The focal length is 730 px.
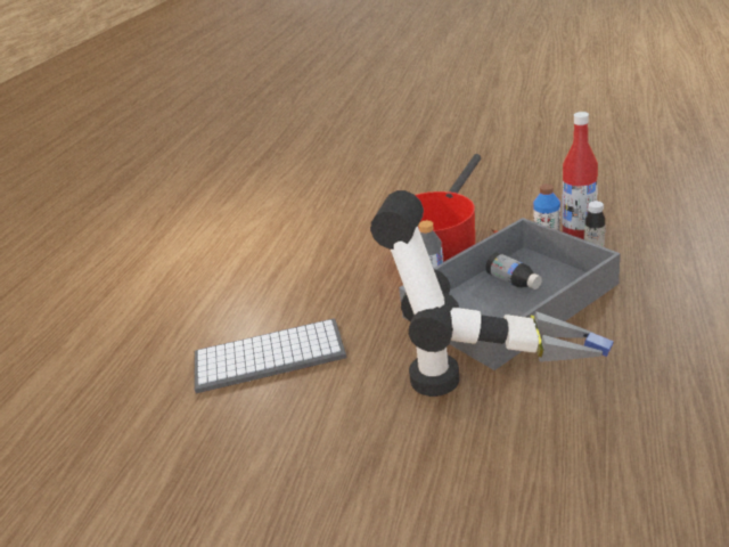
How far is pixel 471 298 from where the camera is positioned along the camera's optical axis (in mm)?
1566

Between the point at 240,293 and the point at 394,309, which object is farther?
the point at 240,293

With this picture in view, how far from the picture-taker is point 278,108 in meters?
2.849

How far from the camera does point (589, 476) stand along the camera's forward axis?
1120 millimetres

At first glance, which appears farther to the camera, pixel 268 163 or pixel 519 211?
pixel 268 163

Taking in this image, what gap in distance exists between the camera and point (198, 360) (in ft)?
4.869

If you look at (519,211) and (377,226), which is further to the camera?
(519,211)

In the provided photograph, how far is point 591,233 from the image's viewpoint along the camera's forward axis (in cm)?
161.6

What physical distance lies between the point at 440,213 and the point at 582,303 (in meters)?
0.460

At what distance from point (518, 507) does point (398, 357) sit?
423mm

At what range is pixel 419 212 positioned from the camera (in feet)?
3.908

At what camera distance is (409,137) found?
2.409 metres

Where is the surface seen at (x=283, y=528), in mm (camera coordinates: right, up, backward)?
(-124, -388, -1115)

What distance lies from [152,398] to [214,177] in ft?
3.518

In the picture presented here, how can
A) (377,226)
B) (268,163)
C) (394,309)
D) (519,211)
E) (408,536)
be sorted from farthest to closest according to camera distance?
(268,163) → (519,211) → (394,309) → (377,226) → (408,536)

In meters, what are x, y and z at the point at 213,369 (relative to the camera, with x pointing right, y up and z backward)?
(-0.299, -0.191, -1.450)

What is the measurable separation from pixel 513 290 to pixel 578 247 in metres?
0.169

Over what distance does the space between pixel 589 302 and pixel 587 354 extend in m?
0.344

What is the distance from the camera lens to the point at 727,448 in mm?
1130

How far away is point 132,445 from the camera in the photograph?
4.332 feet

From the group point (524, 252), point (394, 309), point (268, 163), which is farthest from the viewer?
point (268, 163)

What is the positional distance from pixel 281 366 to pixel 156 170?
1278 mm

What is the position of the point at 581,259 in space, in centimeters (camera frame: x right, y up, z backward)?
(47.0, 3.1, -158.5)
